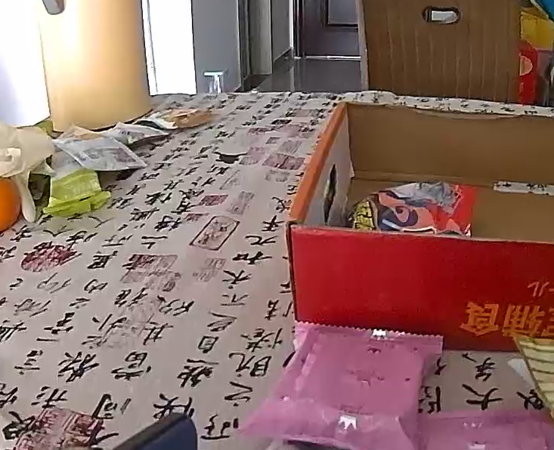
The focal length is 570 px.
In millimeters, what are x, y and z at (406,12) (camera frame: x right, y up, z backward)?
(270, 479, -1176)

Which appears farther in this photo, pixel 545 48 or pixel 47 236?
pixel 545 48

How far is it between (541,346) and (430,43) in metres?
1.113

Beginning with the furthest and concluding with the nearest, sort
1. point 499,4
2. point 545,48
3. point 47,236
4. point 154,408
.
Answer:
point 545,48 → point 499,4 → point 47,236 → point 154,408

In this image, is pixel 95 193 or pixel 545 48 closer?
pixel 95 193

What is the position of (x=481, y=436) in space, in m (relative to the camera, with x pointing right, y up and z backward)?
(0.080, -0.084, -0.203)

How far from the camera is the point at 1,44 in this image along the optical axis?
2962mm

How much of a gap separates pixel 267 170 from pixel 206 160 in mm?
73

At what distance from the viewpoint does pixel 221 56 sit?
3232mm

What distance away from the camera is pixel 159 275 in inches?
14.55

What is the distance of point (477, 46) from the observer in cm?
119.3

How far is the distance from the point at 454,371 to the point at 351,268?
0.245 ft

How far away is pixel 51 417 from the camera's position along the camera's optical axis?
257 millimetres

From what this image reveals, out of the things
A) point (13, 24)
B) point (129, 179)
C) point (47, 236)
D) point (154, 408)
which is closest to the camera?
point (154, 408)

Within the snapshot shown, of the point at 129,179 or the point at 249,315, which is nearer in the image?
the point at 249,315

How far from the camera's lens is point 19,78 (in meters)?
3.048

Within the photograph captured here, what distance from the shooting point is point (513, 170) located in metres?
0.449

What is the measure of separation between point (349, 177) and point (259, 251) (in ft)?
0.395

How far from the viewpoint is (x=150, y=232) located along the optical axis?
1.389 ft

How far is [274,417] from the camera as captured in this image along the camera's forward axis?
0.220 m

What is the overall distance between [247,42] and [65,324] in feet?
11.902

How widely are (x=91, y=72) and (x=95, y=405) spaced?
49.6 cm

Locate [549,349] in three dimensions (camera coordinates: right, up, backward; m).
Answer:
(0.107, -0.049, -0.202)
